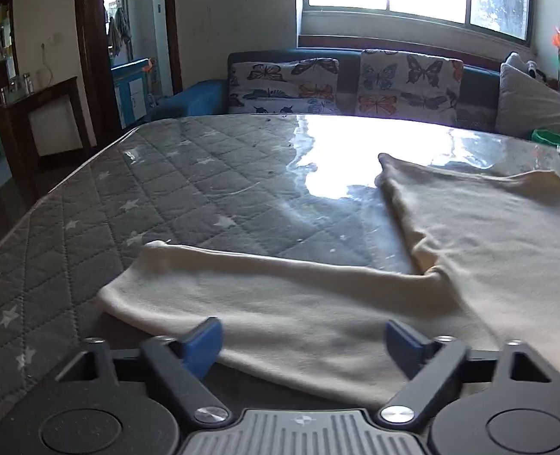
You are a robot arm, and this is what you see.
<question>Please report the distance between the lens and the spot at pixel [112, 287].</question>
<answer>21.5 centimetres</answer>
<question>Estimate the camera's range to the spot at pixel [300, 168].</question>
<answer>38.3 centimetres</answer>
<question>Out of the spot at pixel [201, 156] and the spot at pixel [165, 2], which one is the farther away?</question>
<answer>the spot at pixel [165, 2]</answer>
<question>For this image, determine the depth of the spot at pixel [444, 21].</question>
<answer>202.1 centimetres</answer>
<question>Find the distance between the spot at pixel [222, 2] and the camera.</question>
<answer>164.9 centimetres</answer>
